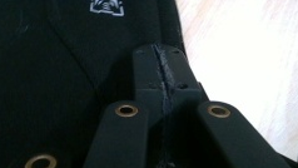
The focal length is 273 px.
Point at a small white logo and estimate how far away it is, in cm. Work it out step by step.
Location: (108, 0)
Edge pixels: (92, 0), (120, 0)
Apparent span = 120 - 92 = 28 px
Physical span ≈ 1.2 cm
Depth = focal length · physical span / apparent span = 273 · 1.2 / 28 = 11.7 cm
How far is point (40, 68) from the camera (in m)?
0.098
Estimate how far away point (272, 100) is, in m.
0.133
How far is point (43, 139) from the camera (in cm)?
9.1
